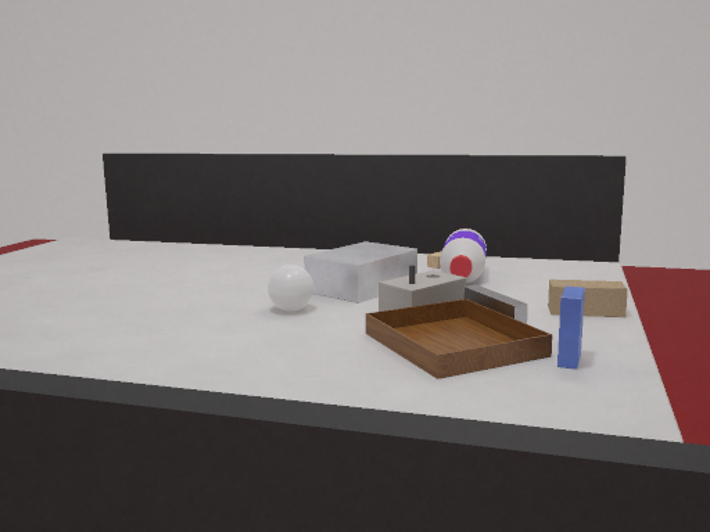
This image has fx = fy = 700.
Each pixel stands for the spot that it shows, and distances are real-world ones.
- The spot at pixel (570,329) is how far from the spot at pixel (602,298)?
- 189 mm.
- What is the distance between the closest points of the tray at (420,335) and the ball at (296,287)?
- 103 mm.
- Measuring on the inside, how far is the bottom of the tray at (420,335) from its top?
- 21 mm.
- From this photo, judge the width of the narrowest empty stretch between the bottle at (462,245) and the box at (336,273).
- 32 mm.
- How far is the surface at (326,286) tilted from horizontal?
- 90°.
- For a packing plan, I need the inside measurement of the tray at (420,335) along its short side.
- 127 mm.
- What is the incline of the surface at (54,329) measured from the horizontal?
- 0°.
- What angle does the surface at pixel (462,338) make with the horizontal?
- 0°.
